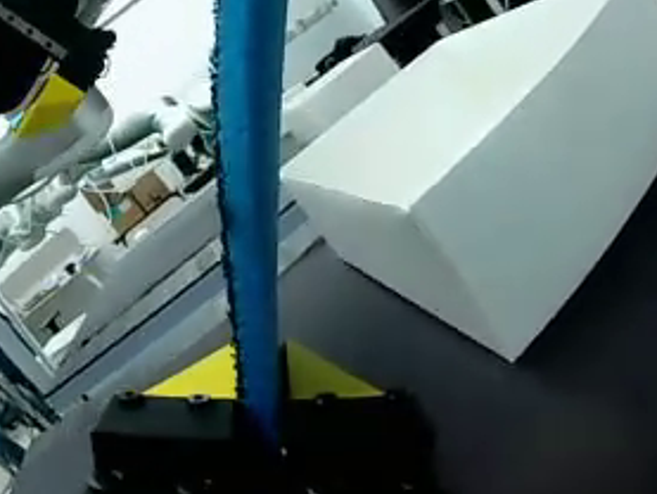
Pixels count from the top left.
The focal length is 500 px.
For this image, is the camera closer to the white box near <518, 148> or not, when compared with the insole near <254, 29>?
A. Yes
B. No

B.

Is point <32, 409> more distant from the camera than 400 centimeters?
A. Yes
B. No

B.

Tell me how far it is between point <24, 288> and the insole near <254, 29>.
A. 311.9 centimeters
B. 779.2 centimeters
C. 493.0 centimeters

C.

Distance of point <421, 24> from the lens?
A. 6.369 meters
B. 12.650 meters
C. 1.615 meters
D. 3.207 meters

D.

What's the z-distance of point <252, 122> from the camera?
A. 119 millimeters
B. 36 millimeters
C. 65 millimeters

C.

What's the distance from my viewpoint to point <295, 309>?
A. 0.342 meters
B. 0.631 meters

B.

